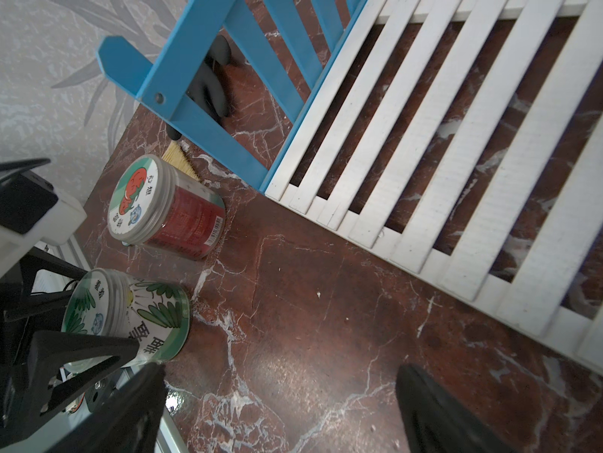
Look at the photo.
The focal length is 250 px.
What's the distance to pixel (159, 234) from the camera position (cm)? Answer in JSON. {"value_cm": 22.7}
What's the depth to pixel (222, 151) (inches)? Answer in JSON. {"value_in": 7.8}
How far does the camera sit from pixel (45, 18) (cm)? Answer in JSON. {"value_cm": 40.0}
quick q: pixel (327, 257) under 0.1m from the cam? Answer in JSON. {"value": false}
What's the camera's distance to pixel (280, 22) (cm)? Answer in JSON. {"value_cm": 19.9}
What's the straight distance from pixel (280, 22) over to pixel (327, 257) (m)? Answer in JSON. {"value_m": 0.178}
